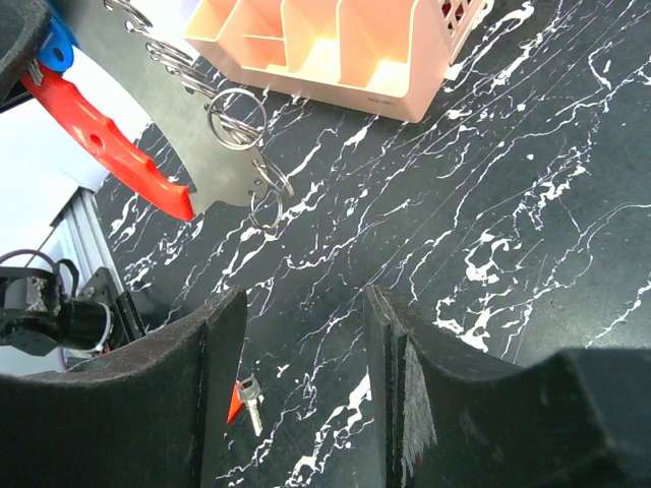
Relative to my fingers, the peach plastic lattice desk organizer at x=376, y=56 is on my right.
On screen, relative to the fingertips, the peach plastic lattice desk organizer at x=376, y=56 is higher.
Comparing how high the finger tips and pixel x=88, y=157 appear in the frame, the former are lower.
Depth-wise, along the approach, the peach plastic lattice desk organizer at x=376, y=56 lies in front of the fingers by 13.5 in.
